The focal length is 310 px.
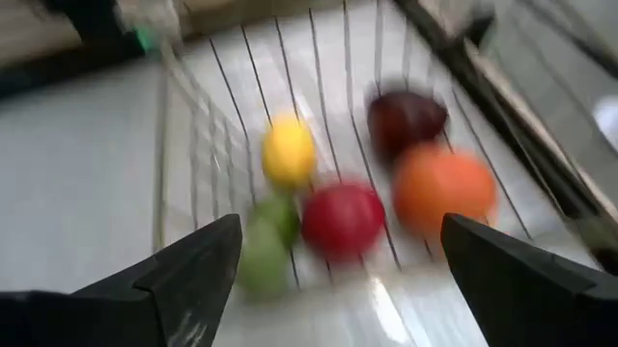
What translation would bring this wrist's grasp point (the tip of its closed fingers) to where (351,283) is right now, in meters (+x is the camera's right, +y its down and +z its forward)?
(0.023, 0.075, 0.159)

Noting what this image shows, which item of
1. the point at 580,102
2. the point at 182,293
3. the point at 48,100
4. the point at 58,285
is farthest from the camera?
the point at 48,100

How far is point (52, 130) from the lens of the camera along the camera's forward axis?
401 mm

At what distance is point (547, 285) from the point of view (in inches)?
2.49

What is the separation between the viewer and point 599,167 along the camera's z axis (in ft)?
0.974

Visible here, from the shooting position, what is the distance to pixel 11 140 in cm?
40.0

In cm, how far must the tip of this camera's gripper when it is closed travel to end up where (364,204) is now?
12.0

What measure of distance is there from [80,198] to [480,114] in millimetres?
449

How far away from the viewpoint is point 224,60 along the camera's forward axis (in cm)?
43.6

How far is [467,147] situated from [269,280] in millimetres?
239

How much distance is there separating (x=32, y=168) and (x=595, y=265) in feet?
1.928

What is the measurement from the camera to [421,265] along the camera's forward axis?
271 mm

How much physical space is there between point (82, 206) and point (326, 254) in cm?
28.2

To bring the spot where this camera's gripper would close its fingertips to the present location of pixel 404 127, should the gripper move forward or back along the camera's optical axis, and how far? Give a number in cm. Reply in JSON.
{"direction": "forward", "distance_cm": 15.1}

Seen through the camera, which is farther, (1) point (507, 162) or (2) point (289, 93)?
(2) point (289, 93)

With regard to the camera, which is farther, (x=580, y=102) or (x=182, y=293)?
(x=580, y=102)

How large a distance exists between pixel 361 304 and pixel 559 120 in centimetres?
28.5

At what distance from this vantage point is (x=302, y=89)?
1.286 ft

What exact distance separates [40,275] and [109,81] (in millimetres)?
271

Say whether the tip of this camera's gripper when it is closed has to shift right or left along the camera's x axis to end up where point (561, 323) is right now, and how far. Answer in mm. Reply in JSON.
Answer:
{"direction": "right", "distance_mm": 38}

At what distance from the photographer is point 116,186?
345 mm

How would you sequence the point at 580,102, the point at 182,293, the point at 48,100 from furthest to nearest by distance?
the point at 48,100, the point at 580,102, the point at 182,293

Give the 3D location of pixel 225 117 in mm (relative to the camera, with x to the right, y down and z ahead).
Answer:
(-106, -71, 380)

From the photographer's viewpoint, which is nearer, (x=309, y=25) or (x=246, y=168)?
(x=246, y=168)

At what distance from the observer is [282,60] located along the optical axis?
0.425 metres

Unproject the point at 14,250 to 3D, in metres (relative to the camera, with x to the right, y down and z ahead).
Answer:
(-0.304, 0.077, 0.316)

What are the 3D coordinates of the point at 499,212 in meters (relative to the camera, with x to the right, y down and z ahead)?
(0.173, 0.035, 0.286)
